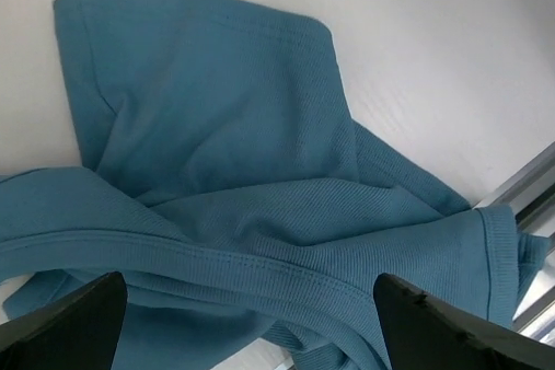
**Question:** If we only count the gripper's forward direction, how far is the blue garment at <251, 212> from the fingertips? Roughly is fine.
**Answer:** 7 cm

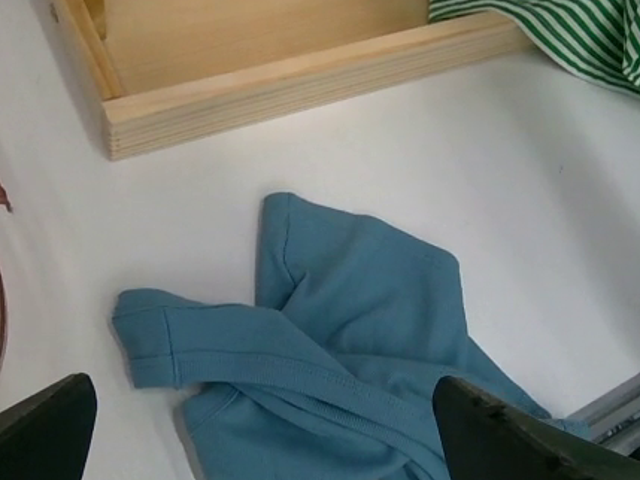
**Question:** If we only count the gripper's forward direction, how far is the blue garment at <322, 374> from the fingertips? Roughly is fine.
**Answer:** 12 cm

